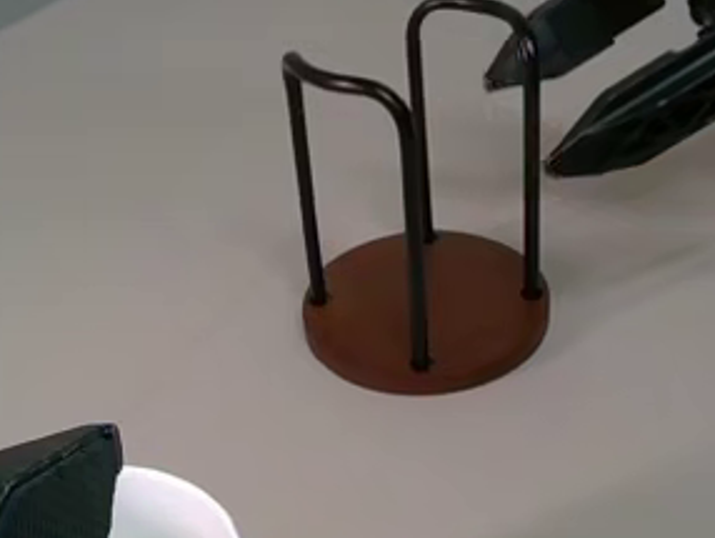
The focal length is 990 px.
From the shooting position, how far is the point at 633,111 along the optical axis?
1.137 feet

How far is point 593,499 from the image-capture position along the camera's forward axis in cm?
31.9

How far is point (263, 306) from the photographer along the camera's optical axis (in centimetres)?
41.6

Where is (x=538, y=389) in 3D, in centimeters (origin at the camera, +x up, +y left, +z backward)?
(-4.4, -6.6, -36.1)

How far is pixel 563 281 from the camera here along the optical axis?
0.407 meters

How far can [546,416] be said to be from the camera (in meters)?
0.351

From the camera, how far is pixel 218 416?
36.6 centimetres

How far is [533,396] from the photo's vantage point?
1.174 ft

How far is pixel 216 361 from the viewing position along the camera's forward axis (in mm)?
391

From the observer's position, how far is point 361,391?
0.369m

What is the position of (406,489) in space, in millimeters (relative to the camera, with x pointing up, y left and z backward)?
(-74, -16, -329)

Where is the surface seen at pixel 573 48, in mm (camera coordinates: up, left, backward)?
(87, -85, -397)
